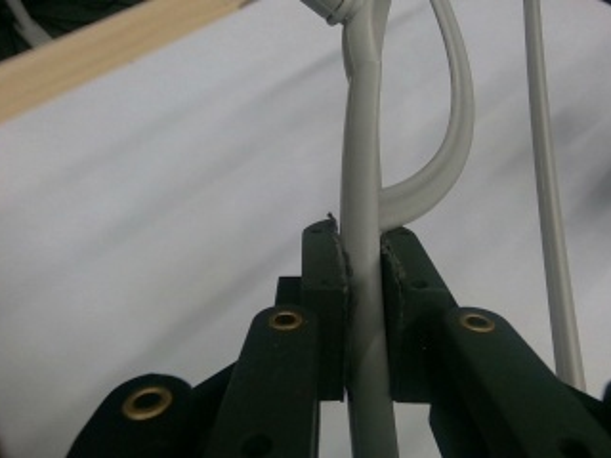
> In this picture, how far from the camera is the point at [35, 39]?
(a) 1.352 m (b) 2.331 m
a
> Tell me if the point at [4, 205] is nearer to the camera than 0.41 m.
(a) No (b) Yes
b
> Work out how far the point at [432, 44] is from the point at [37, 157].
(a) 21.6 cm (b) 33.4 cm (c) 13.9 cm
b
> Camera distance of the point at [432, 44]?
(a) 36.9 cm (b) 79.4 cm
a
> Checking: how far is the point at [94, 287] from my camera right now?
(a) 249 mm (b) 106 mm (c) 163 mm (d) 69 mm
a
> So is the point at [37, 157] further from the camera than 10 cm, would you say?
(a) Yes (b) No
a
